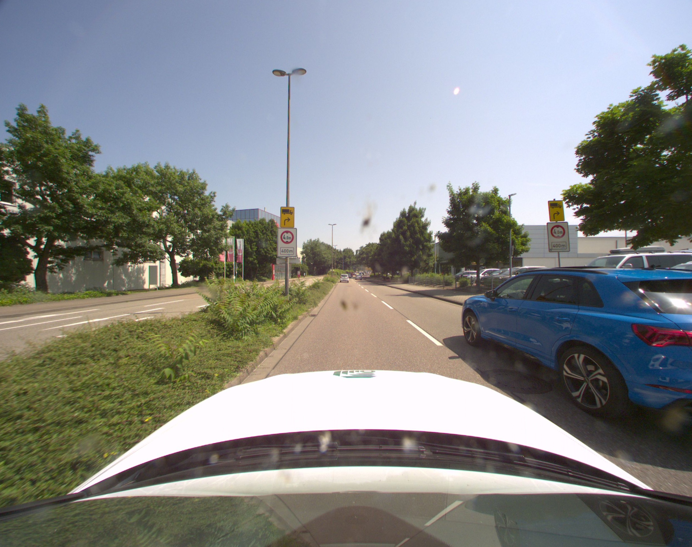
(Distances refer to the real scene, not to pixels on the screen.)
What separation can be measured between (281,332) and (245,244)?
142ft

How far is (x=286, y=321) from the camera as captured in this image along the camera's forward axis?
23.3 ft

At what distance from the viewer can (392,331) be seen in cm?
692

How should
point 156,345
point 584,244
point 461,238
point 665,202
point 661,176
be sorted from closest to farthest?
point 156,345 → point 665,202 → point 661,176 → point 461,238 → point 584,244

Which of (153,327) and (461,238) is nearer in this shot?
(153,327)

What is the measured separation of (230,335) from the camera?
416 centimetres

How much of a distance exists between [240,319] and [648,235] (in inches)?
451

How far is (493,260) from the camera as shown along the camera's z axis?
719 inches

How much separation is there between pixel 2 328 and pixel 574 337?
48.9 ft

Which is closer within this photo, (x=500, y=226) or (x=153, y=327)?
(x=153, y=327)

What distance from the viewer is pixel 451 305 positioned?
12.2 m

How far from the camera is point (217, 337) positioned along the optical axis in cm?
405

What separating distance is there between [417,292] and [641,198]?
560 inches

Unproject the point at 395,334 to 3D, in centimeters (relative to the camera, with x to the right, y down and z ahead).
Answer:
(113, 155, 651)

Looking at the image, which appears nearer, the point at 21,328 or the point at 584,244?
the point at 21,328

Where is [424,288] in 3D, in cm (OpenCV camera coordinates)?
(689, 153, 2422)

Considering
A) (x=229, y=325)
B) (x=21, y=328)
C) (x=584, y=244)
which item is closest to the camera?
(x=229, y=325)

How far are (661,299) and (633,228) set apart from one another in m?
9.84

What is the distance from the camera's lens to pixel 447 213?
19067 mm

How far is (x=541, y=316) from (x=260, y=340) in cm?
443

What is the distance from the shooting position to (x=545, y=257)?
3621cm

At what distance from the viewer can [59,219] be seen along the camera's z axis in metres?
16.1

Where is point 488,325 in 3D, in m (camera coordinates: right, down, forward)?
(2.56, 1.00, 4.83)
